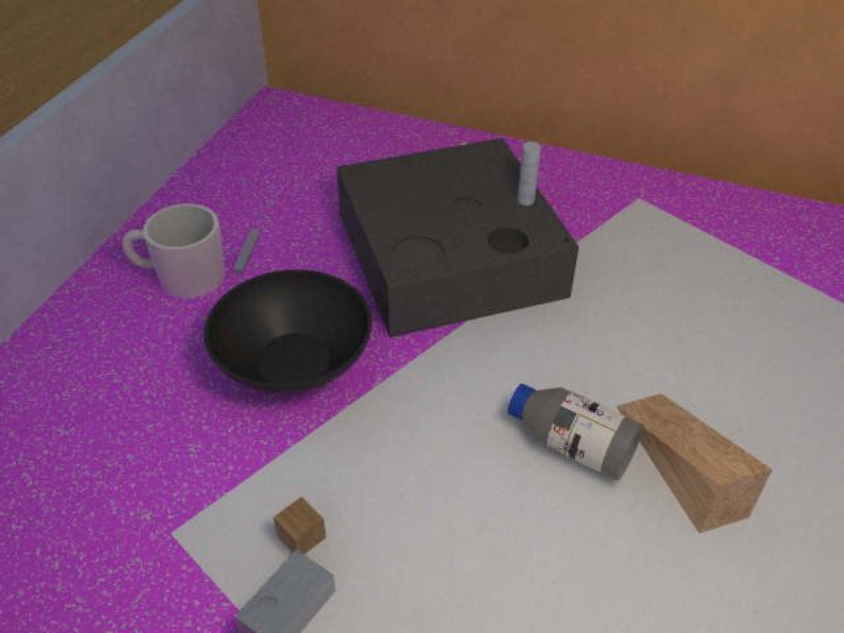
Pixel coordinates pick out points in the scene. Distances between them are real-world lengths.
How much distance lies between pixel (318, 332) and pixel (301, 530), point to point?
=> 9.2 inches
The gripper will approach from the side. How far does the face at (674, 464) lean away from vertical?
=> 0°
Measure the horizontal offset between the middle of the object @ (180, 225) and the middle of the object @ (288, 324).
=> 6.9 inches
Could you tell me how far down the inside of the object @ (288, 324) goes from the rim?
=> 1.8 inches
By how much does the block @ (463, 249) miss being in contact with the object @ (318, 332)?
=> 0.8 inches
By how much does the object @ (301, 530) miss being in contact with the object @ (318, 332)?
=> 3.9 inches
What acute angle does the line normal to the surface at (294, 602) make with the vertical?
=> 0°
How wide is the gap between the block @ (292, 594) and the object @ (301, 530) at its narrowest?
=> 0.2 inches
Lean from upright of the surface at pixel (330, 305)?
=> 40°
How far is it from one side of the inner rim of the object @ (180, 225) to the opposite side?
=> 2.6 inches
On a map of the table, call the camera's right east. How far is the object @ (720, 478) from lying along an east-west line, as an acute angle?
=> 71°
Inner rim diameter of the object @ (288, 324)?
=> 5.7 inches
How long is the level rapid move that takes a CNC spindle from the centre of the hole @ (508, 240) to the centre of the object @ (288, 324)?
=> 9.2 inches
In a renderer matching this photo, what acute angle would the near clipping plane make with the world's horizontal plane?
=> 46°
